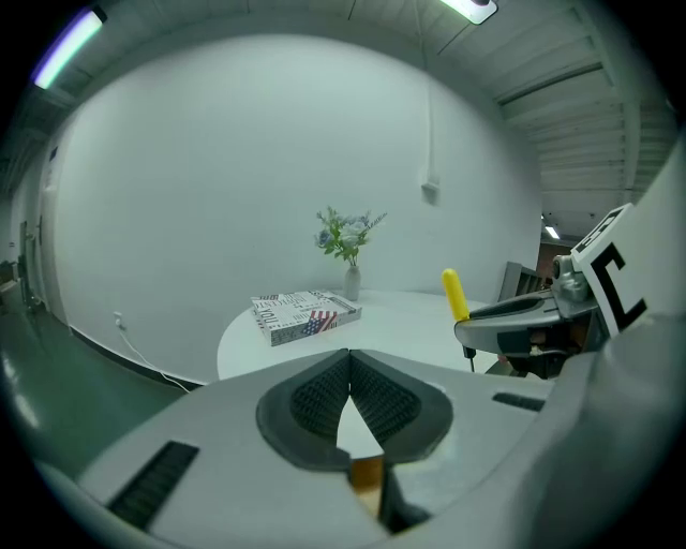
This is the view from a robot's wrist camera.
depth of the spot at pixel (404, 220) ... 733 mm
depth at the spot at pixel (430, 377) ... 64 mm
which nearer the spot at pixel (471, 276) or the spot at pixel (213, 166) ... The spot at pixel (213, 166)
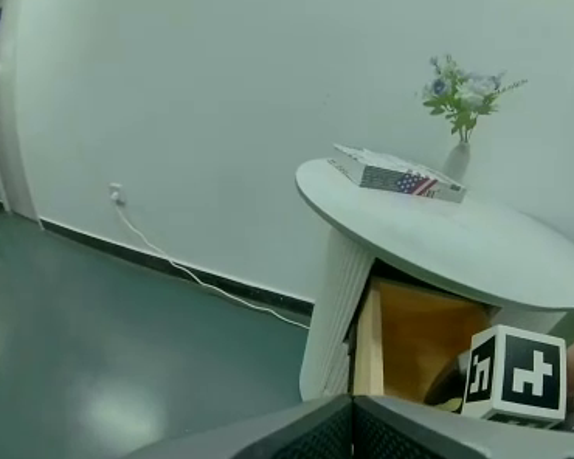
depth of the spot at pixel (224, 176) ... 878 mm
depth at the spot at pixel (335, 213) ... 250 mm
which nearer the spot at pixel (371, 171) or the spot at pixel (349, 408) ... The spot at pixel (349, 408)
